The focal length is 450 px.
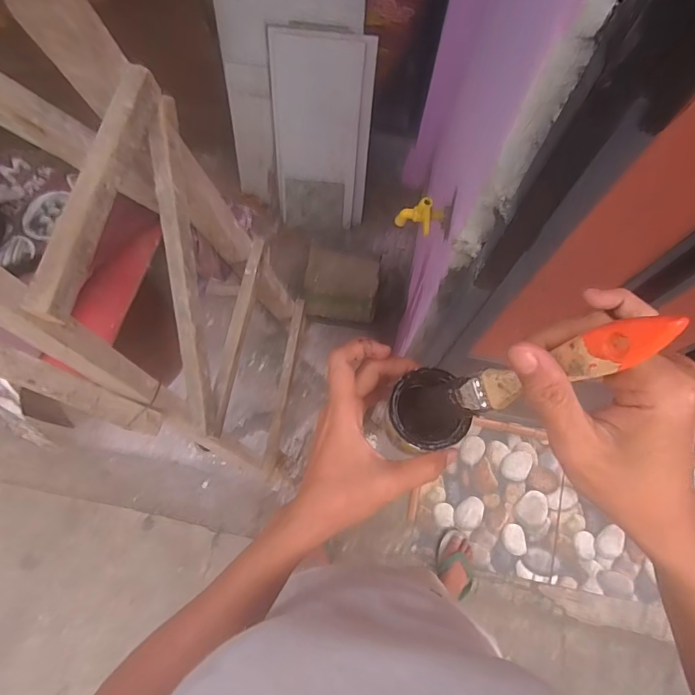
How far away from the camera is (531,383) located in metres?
0.20

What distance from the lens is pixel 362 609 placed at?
33.9cm

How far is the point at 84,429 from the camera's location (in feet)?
4.53

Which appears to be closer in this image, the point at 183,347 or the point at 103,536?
the point at 183,347

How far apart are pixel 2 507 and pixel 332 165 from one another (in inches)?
56.42

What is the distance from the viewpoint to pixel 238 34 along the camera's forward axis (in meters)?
1.25

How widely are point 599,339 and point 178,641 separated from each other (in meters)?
0.33

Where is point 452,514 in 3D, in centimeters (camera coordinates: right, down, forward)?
(30.3, 48.2, 131.0)

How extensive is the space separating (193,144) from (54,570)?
135.7cm

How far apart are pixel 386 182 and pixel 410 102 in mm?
262

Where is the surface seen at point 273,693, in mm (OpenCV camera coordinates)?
(-34, 161, 211)

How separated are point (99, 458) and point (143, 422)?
811mm

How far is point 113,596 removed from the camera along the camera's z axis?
50.05 inches

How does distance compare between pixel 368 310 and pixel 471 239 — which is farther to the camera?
pixel 368 310

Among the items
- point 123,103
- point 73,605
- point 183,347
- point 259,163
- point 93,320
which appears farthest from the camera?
point 259,163

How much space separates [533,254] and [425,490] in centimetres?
95.4

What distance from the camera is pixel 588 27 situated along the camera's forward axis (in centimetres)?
32.6

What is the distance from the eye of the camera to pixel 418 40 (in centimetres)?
127.1

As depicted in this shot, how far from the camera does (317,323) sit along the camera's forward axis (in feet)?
5.04

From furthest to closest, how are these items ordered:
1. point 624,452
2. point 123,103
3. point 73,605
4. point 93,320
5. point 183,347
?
point 73,605 > point 93,320 > point 183,347 > point 123,103 > point 624,452

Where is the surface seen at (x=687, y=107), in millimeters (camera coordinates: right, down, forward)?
(248, -174, 331)

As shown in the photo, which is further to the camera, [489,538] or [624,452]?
[489,538]

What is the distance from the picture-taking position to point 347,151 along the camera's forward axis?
1.48m
